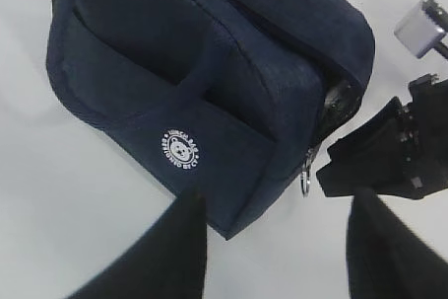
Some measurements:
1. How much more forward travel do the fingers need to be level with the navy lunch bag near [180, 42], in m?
roughly 0.197 metres
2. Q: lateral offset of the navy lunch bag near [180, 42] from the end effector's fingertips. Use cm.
left by 6.0 centimetres
